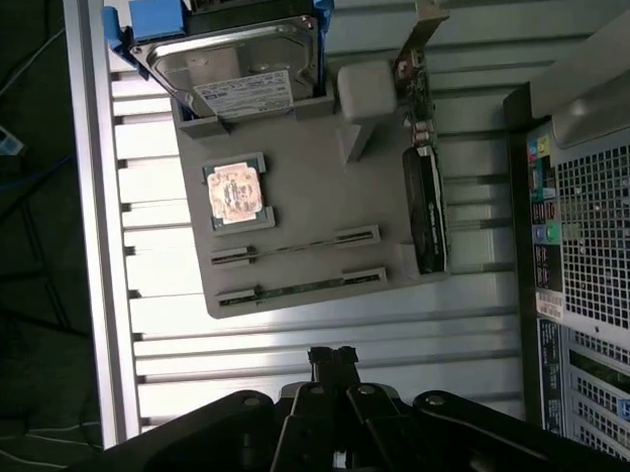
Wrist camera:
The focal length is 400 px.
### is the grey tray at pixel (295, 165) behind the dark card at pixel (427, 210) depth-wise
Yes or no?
yes

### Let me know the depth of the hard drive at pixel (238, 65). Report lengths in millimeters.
About 235mm.

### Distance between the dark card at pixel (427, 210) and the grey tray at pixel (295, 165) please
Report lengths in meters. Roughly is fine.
The distance is about 0.13m.

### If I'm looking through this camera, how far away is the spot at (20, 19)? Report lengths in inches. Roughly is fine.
Looks like 48in.

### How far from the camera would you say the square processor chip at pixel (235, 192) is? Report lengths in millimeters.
That's 337mm.

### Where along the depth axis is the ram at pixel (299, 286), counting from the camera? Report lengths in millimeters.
Around 348mm.

